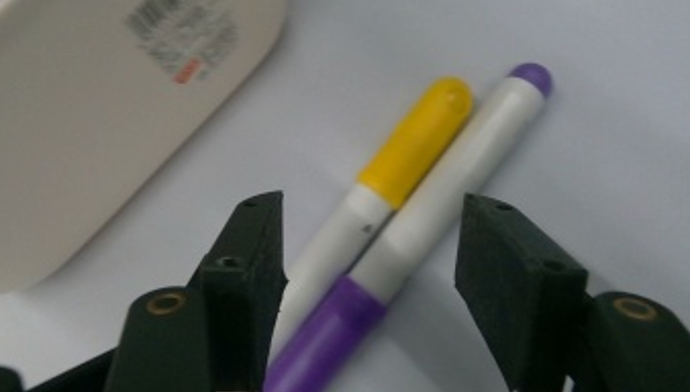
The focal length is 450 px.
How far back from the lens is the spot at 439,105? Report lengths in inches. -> I'd estimate 5.5 in.
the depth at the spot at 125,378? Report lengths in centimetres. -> Roughly 5.2 cm.
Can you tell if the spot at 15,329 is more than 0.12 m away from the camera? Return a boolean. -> True
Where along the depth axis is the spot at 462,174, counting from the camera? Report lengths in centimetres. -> Its depth is about 13.5 cm.
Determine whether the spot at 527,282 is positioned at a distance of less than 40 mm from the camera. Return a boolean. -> False
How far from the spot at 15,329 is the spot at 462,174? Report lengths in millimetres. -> About 172 mm apart.
